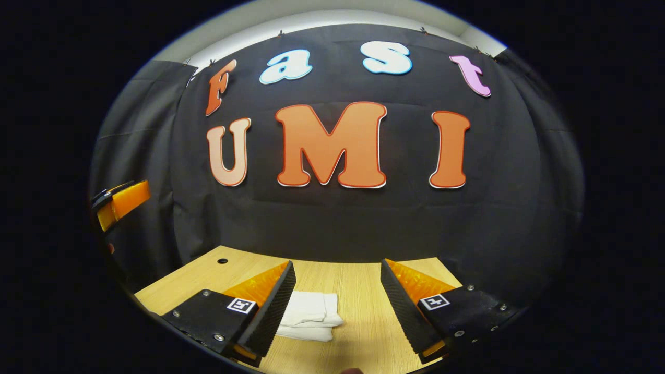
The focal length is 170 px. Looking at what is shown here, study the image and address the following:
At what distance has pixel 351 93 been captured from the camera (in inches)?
18.51

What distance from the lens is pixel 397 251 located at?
0.579m

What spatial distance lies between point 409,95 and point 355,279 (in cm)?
75.0

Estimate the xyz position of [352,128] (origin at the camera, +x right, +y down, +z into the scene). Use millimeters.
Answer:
(61, -207, 489)

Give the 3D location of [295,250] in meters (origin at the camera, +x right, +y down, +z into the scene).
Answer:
(-0.154, 0.300, 0.637)

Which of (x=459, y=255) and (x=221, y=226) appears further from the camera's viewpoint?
(x=221, y=226)

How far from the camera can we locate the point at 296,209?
0.584 metres

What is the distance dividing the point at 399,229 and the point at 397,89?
562 mm

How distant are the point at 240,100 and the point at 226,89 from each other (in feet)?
0.517

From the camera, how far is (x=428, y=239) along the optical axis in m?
0.547

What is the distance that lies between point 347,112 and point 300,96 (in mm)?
185

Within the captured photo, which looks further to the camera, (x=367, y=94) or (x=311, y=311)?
(x=367, y=94)

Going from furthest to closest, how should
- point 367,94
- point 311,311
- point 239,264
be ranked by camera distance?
1. point 239,264
2. point 367,94
3. point 311,311

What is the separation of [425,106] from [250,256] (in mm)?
1000

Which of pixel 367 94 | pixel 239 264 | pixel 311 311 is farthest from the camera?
pixel 239 264

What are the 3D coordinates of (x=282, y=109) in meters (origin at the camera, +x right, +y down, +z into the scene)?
(-0.174, -0.309, 0.507)

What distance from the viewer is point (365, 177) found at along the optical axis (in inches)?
20.40

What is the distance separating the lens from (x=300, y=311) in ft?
1.014

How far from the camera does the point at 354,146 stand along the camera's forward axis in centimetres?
50.0

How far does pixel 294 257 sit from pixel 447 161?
73.8 cm

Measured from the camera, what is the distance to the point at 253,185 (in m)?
0.592

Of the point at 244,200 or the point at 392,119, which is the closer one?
the point at 392,119

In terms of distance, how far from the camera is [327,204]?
561 mm
